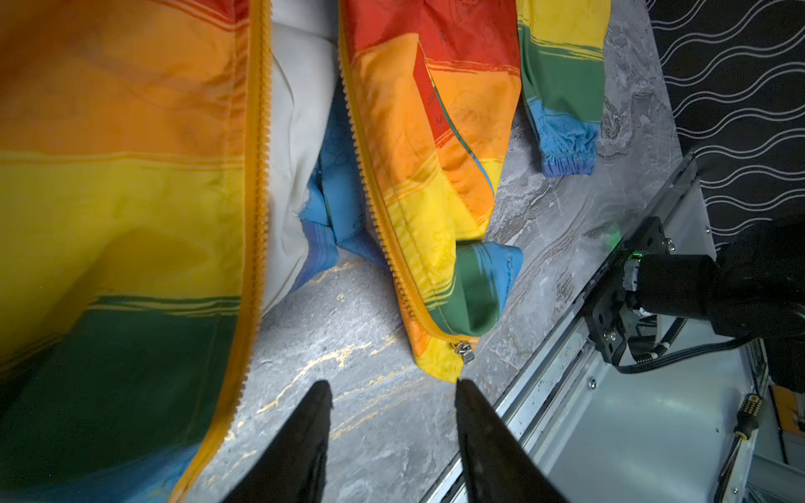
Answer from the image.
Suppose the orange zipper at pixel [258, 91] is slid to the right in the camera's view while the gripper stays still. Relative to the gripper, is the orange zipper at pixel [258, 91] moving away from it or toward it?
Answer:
Toward it
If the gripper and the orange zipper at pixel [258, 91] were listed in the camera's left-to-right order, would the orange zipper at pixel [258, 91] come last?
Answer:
No
